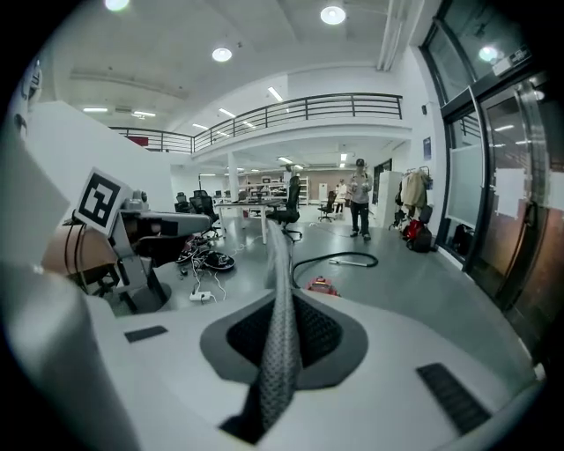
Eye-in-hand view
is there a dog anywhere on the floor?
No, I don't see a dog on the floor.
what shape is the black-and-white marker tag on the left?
Square
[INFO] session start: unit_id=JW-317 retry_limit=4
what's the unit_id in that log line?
The unit_id is JW-317.
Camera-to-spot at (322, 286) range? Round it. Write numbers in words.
Seventy-eight centimetres.
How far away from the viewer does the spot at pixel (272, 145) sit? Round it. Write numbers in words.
Three hundred ninety-five centimetres.
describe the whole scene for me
It's a fisheye view of a large, bright indoor workspace with desks, office chairs and a railed upper level. A person stands on the open grey floor, with glass doors on the right and a tangle of cables on the left. Pale equipment with a textured grey strip fills the foreground.
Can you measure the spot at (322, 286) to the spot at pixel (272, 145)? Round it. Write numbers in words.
Four hundred thirty-nine centimetres.
